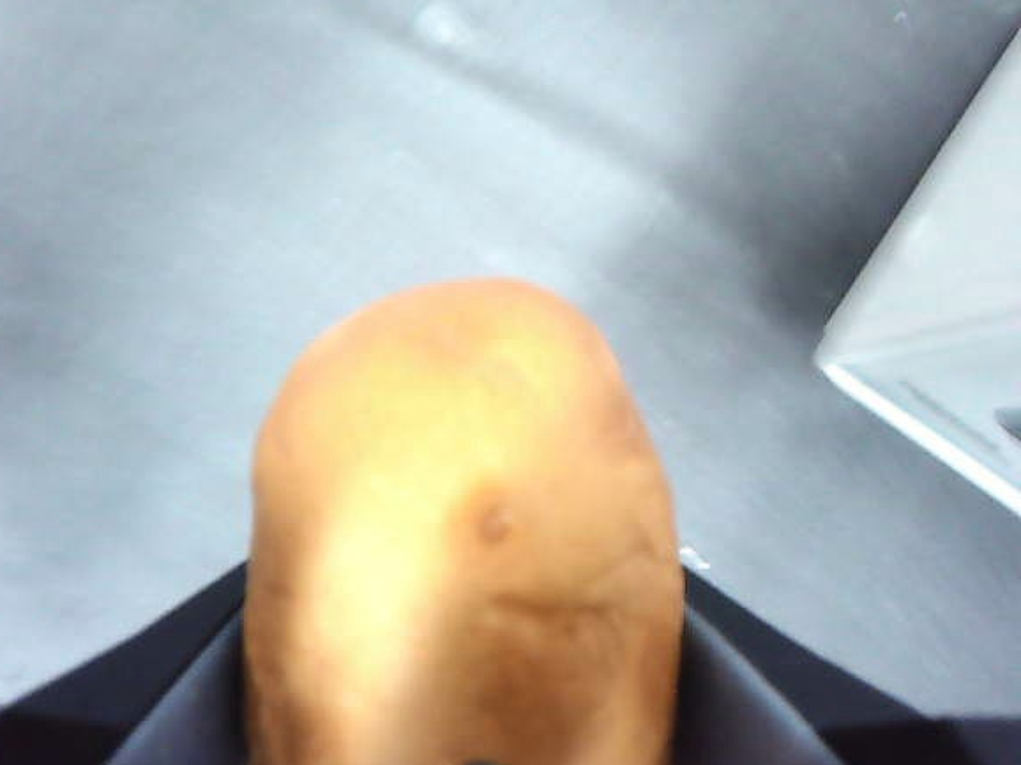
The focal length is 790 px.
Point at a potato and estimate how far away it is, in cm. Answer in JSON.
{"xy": [465, 578], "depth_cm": 8.3}
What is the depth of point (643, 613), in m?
0.10
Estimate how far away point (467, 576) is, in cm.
8.3
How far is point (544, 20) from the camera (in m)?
0.32
